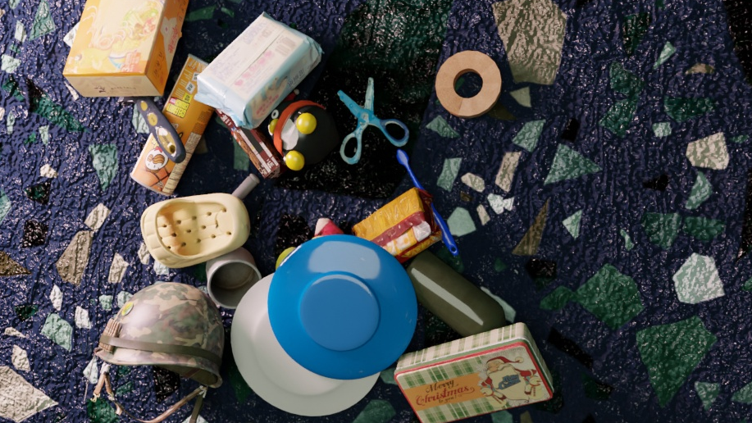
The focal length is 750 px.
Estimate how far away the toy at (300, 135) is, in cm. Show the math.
Edges: (275, 149), (332, 115)
Physical span across the line of sight ≈ 10.0 cm
Apparent span = √((332 − 275)² + (149 − 115)²) = 66 px
Distance from the camera = focal length × physical span / apparent span = 750 × 10.0 / 66 = 113.6 cm
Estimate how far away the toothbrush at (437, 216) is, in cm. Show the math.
Edges: (398, 149), (457, 256)
Physical span across the line of sight ≈ 18.4 cm
Apparent span = √((457 − 398)² + (256 − 149)²) = 122 px
Distance from the camera = focal length × physical span / apparent span = 750 × 18.4 / 122 = 113.1 cm
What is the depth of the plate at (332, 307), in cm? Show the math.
Edges: (267, 307), (417, 307)
Physical span across the line of sight ≈ 22.0 cm
Apparent span = 417 − 267 = 150 px
Distance from the camera = focal length × physical span / apparent span = 750 × 22.0 / 150 = 110.0 cm
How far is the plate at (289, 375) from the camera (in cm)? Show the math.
Edges: (243, 296), (359, 401)
Physical span across the line of sight ≈ 24.0 cm
Apparent span = √((359 − 243)² + (401 − 296)²) = 156 px
Distance from the camera = focal length × physical span / apparent span = 750 × 24.0 / 156 = 115.4 cm
